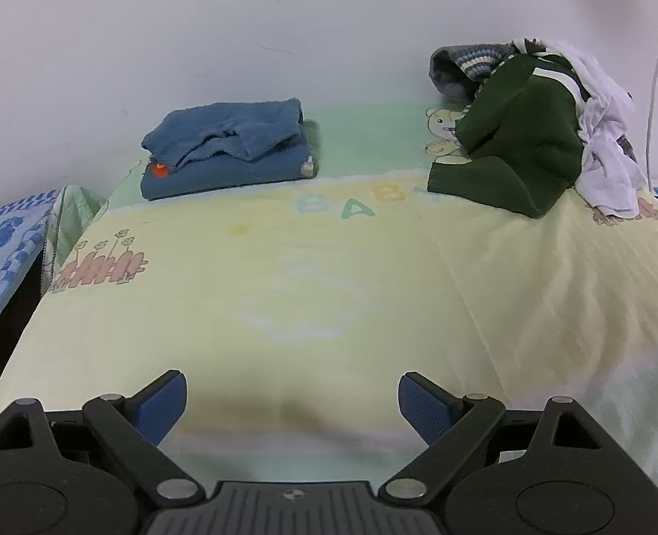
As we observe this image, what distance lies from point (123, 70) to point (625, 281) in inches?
29.86

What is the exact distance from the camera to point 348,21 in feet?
1.723

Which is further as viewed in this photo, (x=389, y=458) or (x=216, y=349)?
(x=216, y=349)

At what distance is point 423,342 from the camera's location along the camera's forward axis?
0.891 ft

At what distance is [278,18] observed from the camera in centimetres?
51.6

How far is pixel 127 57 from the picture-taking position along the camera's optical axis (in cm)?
52.6

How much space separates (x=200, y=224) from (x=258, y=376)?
0.215 metres

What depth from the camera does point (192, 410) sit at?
0.241 meters

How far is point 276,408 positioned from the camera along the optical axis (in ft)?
0.791

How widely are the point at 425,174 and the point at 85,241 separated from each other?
427 millimetres

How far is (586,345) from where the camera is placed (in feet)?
0.816

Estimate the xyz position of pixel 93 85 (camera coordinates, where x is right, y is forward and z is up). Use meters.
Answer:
(-0.407, 0.544, 0.330)

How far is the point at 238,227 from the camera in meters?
0.401

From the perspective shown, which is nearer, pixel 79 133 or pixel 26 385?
pixel 26 385

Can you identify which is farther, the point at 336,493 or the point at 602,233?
the point at 602,233

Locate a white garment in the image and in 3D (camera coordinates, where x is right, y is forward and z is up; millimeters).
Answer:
(608, 160), at (351, 381, 134)

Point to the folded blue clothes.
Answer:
(229, 150)

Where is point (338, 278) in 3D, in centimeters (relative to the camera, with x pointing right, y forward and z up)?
(0.8, 32.9, -0.9)

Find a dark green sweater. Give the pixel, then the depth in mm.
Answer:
(516,150), 419 mm

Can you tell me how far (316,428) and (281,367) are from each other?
2.17 inches
